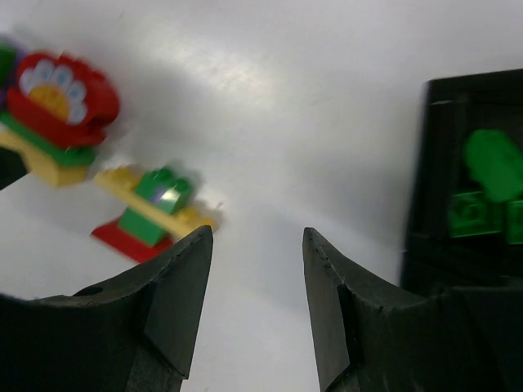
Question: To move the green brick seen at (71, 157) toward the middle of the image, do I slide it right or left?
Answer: right

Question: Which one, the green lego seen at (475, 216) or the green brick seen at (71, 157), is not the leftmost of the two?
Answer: the green lego

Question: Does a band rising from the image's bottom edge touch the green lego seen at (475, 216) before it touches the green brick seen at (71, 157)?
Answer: yes

